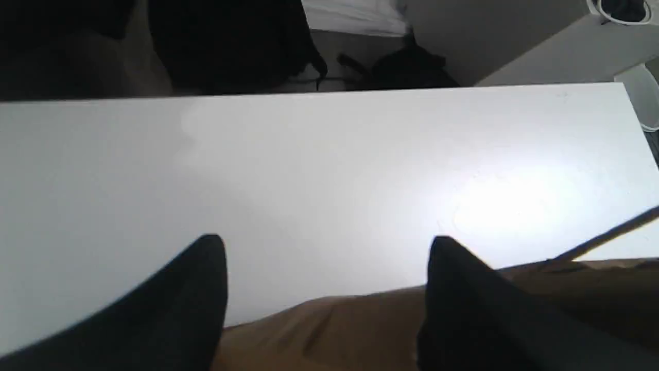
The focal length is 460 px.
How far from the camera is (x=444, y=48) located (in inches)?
60.85

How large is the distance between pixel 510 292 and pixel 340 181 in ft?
1.006

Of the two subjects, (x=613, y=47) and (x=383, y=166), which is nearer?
(x=383, y=166)

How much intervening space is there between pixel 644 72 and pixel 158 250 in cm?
184.8

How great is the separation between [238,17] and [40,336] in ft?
3.536

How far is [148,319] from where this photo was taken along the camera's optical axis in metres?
0.077

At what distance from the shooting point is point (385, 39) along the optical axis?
1703 millimetres

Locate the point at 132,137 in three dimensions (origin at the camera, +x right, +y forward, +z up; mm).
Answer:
(-138, 335, 15)

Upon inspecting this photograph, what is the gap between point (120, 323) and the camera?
7.5cm

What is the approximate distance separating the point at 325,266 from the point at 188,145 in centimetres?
13.9

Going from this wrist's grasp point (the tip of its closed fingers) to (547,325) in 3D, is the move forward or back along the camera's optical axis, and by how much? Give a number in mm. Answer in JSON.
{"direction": "back", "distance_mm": 46}

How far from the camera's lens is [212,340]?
108mm

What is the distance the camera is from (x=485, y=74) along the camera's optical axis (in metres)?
1.363

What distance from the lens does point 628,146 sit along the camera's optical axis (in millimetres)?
618

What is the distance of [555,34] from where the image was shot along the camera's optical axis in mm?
1157

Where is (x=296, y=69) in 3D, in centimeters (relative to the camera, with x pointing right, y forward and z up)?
(-7.4, 125.6, 24.2)

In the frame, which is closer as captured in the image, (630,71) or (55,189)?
(55,189)

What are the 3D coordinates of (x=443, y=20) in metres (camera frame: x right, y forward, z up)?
(0.398, 1.554, 0.461)

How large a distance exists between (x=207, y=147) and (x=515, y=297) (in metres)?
0.298

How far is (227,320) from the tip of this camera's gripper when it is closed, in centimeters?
21.9

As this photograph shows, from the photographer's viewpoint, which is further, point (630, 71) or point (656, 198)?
point (630, 71)

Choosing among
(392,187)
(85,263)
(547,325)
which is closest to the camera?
(547,325)

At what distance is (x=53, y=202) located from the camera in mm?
301

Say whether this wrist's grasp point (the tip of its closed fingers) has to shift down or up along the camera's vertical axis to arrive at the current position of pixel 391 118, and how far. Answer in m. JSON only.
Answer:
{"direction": "up", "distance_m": 0.068}

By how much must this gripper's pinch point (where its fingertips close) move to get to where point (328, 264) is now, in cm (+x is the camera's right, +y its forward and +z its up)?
(0.1, 23.9, -5.3)

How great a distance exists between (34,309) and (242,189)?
149mm

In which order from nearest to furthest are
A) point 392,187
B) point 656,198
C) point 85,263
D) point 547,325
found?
point 547,325, point 85,263, point 392,187, point 656,198
